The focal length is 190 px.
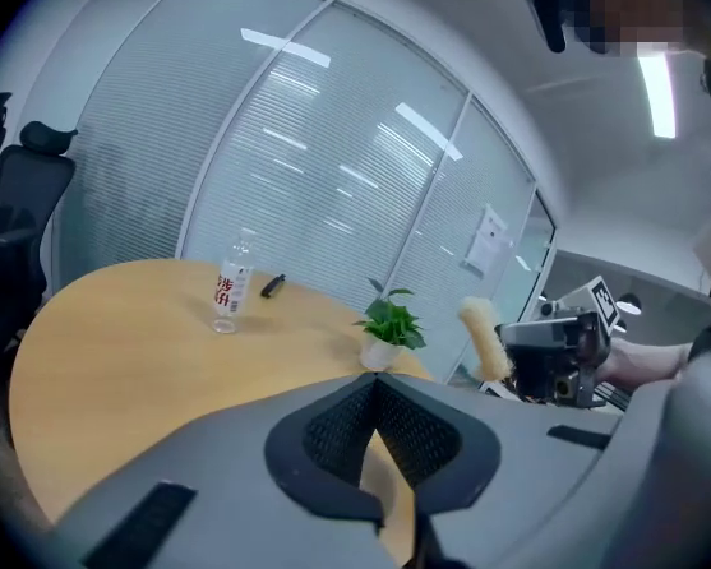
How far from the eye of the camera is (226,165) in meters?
0.743

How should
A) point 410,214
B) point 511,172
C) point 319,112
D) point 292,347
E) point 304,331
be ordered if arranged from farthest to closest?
point 511,172 → point 410,214 → point 319,112 → point 304,331 → point 292,347

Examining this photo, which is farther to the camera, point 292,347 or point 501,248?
point 501,248

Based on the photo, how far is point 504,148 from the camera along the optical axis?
1130 millimetres

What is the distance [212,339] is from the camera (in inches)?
13.77

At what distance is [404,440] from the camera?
0.253ft

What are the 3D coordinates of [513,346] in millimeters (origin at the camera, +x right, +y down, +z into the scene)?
(156, 64, 152)

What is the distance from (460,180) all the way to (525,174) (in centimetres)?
96.3

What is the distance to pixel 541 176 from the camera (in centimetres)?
129.3

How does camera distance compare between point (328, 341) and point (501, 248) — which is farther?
point (501, 248)

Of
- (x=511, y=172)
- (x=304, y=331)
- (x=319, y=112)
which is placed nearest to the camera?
(x=304, y=331)

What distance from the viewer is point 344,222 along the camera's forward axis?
98.0cm

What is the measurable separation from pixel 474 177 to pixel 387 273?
3.158 feet

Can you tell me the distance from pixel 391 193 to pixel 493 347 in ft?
3.398

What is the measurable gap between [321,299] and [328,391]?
0.801 meters

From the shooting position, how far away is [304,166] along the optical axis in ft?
2.783

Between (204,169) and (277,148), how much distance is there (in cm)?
36.1

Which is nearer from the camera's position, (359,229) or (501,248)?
(359,229)

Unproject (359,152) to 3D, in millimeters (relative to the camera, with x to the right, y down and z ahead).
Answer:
(10, -699, 896)

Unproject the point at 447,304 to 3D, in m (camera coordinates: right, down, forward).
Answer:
(0.671, 0.150, 1.316)

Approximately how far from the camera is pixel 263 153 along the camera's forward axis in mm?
777

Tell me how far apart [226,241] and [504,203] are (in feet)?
6.479

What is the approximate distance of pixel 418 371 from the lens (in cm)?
55.7
